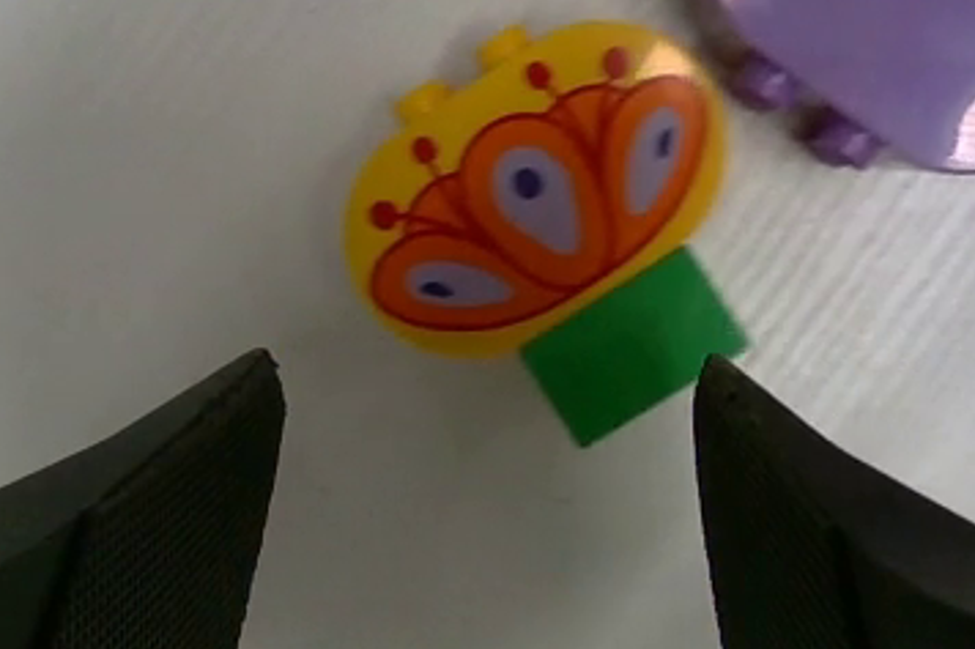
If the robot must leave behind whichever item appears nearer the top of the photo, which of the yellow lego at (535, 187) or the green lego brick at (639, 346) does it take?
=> the green lego brick
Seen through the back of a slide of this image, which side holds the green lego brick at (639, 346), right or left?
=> left
